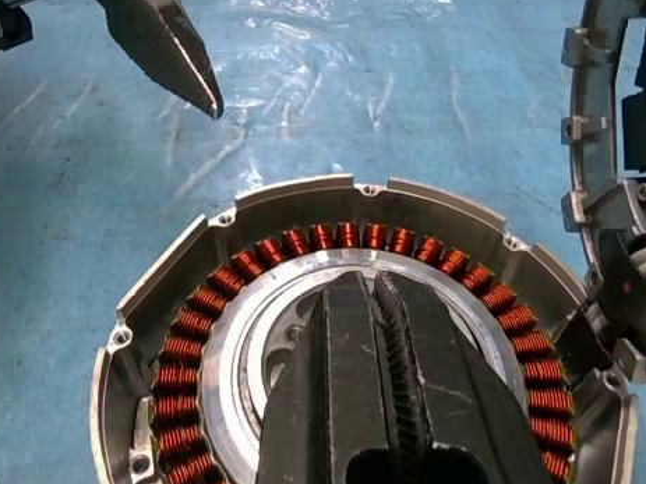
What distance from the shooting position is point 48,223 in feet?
0.566

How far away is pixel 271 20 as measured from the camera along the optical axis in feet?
0.886

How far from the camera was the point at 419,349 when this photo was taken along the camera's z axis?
0.073m

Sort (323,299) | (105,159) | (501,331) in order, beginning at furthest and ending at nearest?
(105,159)
(501,331)
(323,299)

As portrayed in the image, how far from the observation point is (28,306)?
0.152 metres

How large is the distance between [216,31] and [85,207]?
124 millimetres

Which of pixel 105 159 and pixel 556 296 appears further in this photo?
pixel 105 159

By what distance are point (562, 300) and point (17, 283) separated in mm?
143

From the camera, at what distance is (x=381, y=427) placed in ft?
0.206

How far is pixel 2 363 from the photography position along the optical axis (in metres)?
0.140

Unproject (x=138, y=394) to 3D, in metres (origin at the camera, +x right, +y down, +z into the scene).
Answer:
(-0.036, 0.030, 0.109)

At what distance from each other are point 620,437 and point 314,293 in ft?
0.196

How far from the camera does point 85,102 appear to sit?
0.217 m

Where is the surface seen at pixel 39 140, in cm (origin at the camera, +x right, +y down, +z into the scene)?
(-10.5, -3.8, 20.0)

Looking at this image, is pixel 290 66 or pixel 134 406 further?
pixel 290 66

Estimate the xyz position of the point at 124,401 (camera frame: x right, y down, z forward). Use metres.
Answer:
(-0.038, 0.030, 0.105)

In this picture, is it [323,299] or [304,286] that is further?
[304,286]

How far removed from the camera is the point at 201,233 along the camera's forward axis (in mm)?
119

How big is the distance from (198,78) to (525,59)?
0.169m

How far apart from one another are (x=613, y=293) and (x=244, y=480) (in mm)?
73

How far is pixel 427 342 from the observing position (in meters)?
0.075

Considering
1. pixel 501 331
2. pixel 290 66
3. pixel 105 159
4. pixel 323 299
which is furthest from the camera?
pixel 290 66

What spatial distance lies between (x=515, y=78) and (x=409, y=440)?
0.695 feet
